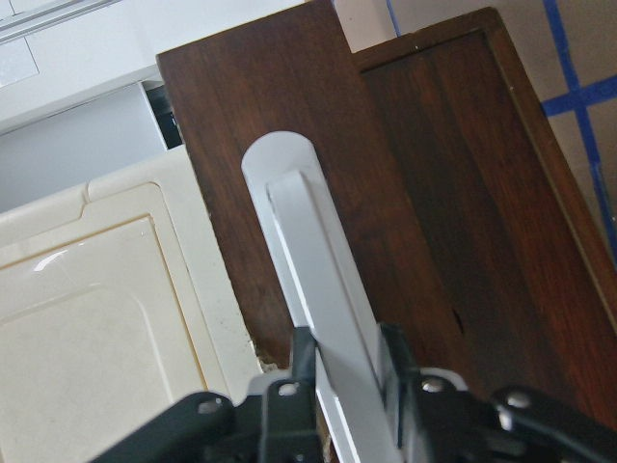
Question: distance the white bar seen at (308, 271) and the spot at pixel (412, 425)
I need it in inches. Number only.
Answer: 2.3

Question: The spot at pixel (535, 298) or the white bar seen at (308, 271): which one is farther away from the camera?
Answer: spot at pixel (535, 298)

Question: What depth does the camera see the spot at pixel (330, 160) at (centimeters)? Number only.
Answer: 18.1

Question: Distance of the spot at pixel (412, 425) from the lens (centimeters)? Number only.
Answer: 10.4

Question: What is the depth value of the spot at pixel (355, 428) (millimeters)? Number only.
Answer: 140

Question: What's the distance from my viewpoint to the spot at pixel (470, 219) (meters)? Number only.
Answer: 0.261

